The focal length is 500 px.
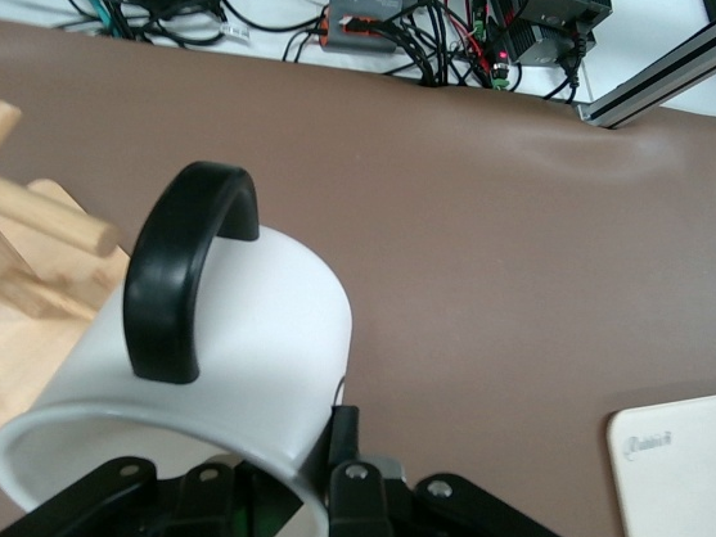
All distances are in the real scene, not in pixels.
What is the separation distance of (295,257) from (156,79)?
413 millimetres

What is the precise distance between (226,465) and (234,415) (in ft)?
0.05

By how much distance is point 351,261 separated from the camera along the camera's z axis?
535 millimetres

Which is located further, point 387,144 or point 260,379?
point 387,144

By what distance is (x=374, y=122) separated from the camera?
1.932ft

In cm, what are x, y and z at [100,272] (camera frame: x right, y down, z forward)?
(-22.4, 0.4, 43.0)

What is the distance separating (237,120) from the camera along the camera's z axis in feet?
1.71

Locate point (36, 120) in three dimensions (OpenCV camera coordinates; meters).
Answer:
(-0.292, -0.135, 0.445)

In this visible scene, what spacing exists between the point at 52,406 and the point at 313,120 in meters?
0.48

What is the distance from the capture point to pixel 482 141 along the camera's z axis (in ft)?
2.12

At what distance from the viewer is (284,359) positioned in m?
0.15

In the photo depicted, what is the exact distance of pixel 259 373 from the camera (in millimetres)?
143

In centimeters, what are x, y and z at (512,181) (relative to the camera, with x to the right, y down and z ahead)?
(20.1, -11.3, 65.0)

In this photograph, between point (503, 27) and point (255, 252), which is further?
point (503, 27)

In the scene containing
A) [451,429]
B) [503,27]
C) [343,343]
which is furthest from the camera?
[503,27]

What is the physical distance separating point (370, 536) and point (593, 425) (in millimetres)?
608

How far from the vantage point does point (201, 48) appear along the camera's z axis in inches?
21.20

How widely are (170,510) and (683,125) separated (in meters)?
0.97

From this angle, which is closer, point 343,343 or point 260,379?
point 260,379

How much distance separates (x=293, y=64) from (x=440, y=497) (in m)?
0.54

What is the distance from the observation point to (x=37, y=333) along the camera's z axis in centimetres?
40.1

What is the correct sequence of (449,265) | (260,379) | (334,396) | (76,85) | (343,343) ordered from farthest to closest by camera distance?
(449,265)
(76,85)
(343,343)
(334,396)
(260,379)

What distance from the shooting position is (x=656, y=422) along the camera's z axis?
0.64 meters
